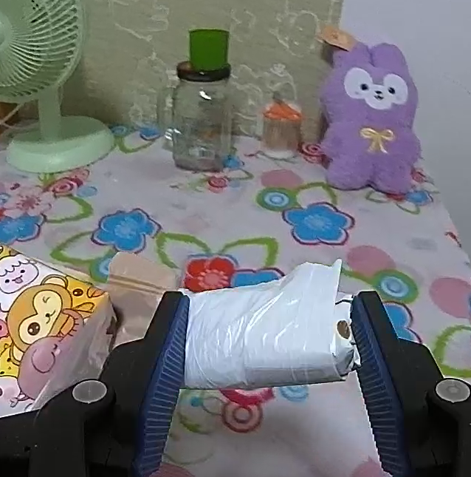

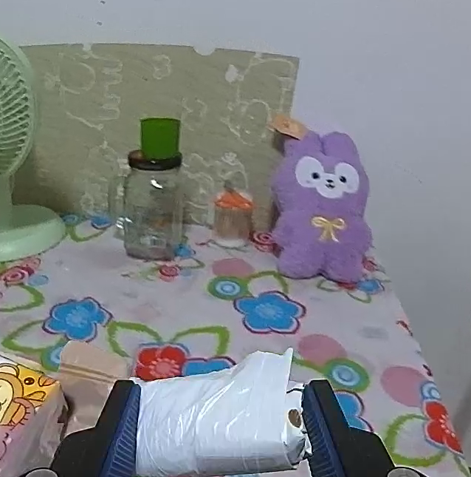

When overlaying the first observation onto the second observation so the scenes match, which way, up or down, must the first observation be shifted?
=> down
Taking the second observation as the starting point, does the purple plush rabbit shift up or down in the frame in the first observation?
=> up
